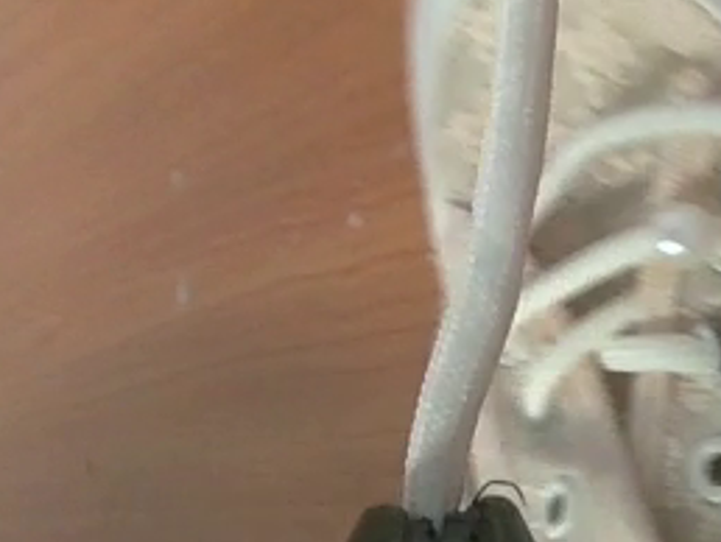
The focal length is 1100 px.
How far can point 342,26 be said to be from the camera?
308mm

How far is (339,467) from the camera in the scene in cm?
30.5

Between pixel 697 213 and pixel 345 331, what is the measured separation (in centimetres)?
16.5

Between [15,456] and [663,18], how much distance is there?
41.0cm

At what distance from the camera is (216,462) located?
359mm

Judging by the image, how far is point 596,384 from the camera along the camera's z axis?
0.162m

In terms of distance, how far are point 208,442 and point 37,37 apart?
0.232 metres

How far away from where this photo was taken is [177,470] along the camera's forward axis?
1.246 ft

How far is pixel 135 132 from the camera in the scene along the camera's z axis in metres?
0.414

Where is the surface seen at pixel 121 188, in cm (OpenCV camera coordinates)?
(-9.0, -3.2, 42.1)

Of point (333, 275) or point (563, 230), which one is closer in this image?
point (563, 230)

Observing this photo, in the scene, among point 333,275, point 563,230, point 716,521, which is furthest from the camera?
point 333,275

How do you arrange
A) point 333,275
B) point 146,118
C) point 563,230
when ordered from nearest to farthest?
point 563,230 → point 333,275 → point 146,118

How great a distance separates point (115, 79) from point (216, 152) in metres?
0.090

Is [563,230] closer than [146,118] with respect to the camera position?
Yes

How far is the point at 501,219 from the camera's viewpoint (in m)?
0.104

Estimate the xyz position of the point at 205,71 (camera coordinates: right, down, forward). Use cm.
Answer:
(-5.2, -6.8, 37.1)

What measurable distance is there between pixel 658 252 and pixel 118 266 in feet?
0.986

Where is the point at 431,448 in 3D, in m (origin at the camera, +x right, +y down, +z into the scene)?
(0.006, 0.015, 0.094)

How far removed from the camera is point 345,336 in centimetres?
30.4

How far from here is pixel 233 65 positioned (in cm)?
35.6

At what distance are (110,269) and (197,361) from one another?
0.247 ft

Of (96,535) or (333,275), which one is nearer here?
(333,275)
